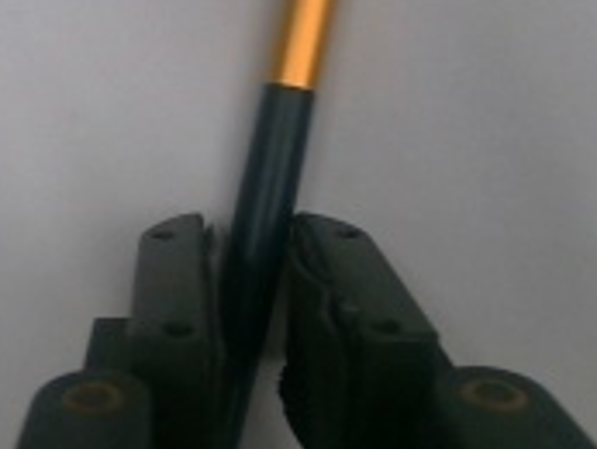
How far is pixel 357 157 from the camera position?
4.36 inches

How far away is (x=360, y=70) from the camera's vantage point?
0.360ft

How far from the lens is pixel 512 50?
113mm

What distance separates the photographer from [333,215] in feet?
0.363

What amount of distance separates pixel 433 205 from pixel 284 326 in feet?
0.099

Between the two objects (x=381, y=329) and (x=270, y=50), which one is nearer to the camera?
(x=381, y=329)

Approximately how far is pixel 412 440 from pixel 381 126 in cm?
5.1

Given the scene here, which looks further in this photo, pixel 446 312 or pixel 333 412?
pixel 446 312

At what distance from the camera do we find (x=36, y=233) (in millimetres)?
105

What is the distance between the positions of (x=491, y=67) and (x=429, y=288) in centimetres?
3.3

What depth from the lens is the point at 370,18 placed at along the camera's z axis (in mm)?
109

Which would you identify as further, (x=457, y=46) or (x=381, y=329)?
(x=457, y=46)

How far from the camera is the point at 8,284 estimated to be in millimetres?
105

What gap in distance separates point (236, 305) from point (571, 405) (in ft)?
0.182

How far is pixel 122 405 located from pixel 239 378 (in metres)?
0.036

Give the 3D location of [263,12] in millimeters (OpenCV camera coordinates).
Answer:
(-5, -30, 107)

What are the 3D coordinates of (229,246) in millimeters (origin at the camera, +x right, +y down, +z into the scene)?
(-10, 3, 101)

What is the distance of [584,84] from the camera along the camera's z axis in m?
0.114

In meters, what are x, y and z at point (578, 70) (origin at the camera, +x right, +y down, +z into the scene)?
(0.039, -0.022, 0.114)

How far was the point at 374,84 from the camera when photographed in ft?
0.361
